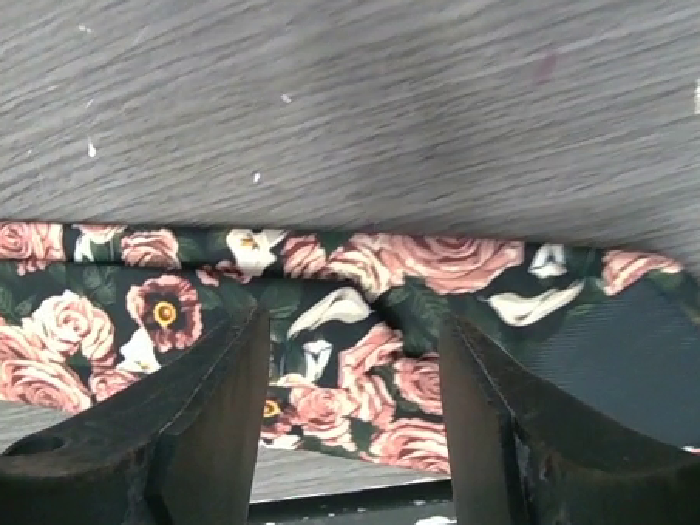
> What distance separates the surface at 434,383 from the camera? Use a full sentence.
The distance between the lens and the surface at 434,383 is 18.4cm.
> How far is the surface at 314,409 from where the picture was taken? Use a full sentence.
Measured from the camera, the surface at 314,409 is 19.9cm away.
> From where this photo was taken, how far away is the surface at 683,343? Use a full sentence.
The surface at 683,343 lies at roughly 16.5cm from the camera.
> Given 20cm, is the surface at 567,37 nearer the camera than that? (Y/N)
Y
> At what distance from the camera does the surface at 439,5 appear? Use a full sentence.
Measured from the camera, the surface at 439,5 is 15.3cm away.
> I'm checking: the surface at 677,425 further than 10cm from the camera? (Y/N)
Y
